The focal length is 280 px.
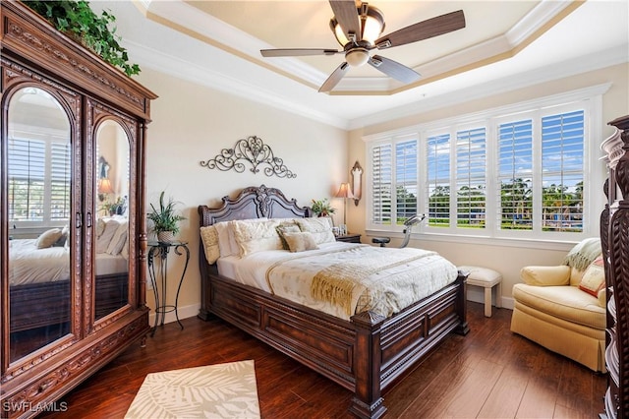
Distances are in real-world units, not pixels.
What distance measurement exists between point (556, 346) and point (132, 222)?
12.6ft

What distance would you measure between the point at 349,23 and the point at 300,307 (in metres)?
2.11

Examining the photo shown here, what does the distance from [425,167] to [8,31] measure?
460cm

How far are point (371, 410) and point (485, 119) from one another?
393 centimetres

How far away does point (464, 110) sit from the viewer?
4.14m

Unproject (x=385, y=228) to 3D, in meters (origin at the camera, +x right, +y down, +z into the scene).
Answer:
(1.29, 0.35, 5.10)

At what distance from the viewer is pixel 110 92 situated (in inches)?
80.4

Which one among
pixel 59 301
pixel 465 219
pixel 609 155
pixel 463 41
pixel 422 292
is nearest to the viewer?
pixel 609 155

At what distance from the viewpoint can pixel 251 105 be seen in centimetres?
404

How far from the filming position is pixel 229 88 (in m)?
3.76

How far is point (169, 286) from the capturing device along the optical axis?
3.25 meters

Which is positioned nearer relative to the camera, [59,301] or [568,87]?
[59,301]

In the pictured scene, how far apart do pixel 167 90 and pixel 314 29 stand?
5.85 feet

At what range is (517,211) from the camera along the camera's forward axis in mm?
3689

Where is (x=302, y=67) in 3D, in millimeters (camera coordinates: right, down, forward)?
(-159, -1843, 3645)

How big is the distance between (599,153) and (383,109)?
287 centimetres

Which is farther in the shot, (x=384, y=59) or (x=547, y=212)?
(x=547, y=212)

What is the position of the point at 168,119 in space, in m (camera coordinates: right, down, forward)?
(-1.68, -1.04, 3.24)

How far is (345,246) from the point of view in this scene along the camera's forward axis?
3.61 metres

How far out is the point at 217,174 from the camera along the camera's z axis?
3701 millimetres

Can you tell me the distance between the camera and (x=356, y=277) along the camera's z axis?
204cm

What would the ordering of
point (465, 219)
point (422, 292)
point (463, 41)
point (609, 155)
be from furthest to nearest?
point (465, 219) > point (463, 41) > point (422, 292) > point (609, 155)

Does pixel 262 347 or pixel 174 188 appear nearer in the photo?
pixel 262 347
